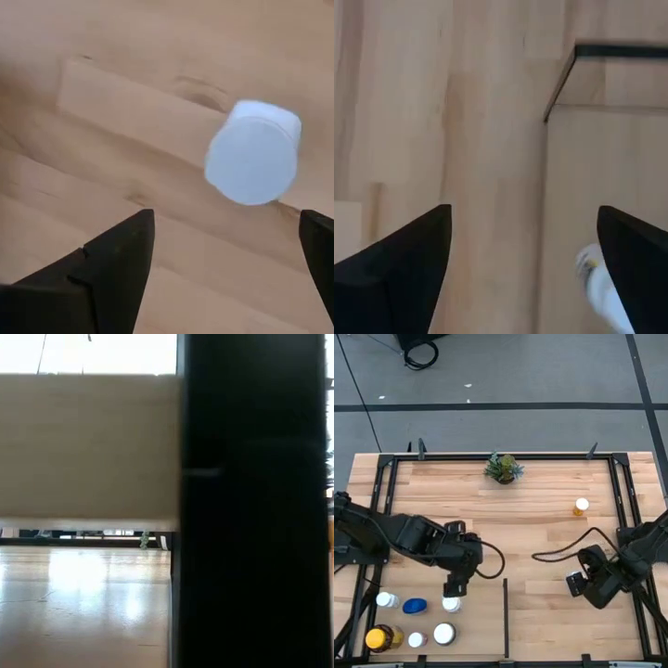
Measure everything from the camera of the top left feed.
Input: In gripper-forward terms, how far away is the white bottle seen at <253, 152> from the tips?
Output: 2.8 cm
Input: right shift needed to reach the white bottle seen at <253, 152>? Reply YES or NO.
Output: YES
